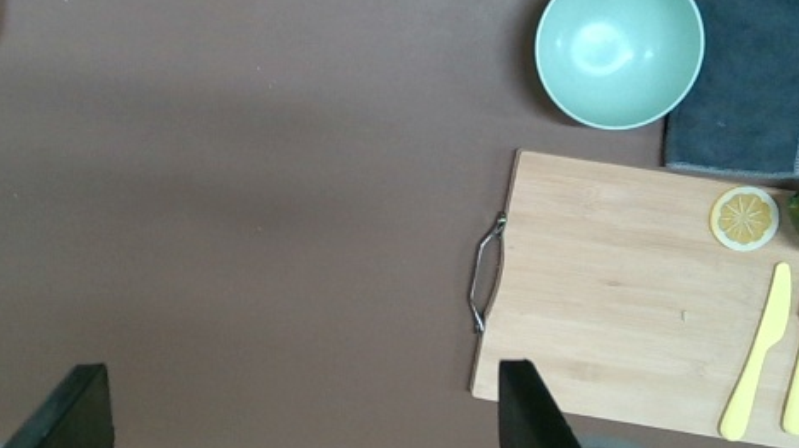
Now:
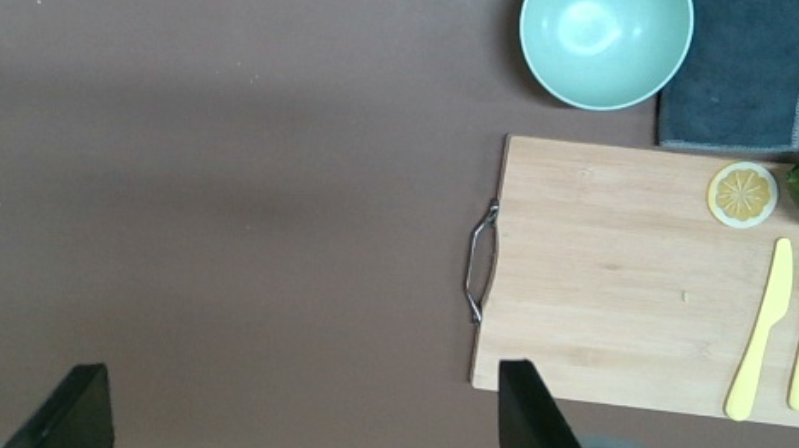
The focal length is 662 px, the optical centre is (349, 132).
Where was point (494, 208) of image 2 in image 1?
[502, 221]
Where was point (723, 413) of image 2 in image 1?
[717, 432]
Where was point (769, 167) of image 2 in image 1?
[771, 193]
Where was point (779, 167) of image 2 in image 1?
[781, 193]
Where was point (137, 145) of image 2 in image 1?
[154, 143]
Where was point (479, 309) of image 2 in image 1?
[482, 319]
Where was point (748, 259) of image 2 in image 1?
[748, 282]
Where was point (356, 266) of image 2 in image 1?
[364, 272]
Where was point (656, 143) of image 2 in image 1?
[662, 165]
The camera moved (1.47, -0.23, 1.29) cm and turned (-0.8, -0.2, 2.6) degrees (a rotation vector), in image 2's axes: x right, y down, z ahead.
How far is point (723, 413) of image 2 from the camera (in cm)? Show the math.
Same point in image 1: (717, 432)
Lens distortion: small
With the camera's turn undone = (717, 432) rotated by (0.8, 0.2, -2.6) degrees = (731, 405)
Shift in x = 731 - 723 = 8 px, too small to triangulate
Depth: about 59.6 cm
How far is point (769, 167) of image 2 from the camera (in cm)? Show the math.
Same point in image 1: (771, 193)
Lens distortion: small
With the camera's turn undone = (771, 193) rotated by (0.8, 0.2, -2.6) degrees = (776, 165)
Shift in x = 776 - 769 = 7 px, too small to triangulate
Depth: about 56.1 cm
